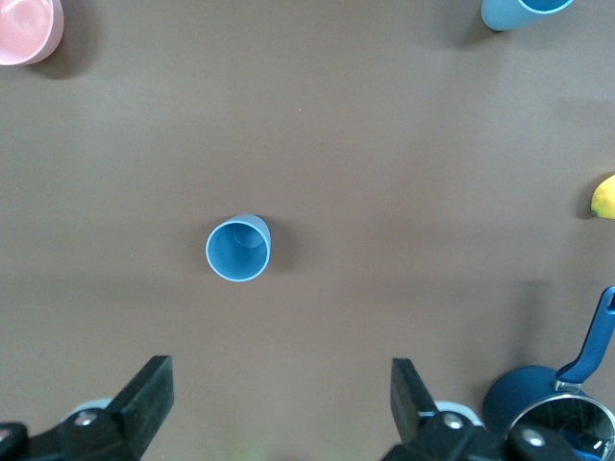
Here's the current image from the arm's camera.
To get my fingers lined up with the light blue cup at (237, 247), which way and how far do I move sideways? -> left 3.7 inches
Checking: how far is the light blue cup at (237, 247) from my camera right now? -> 21.8 inches
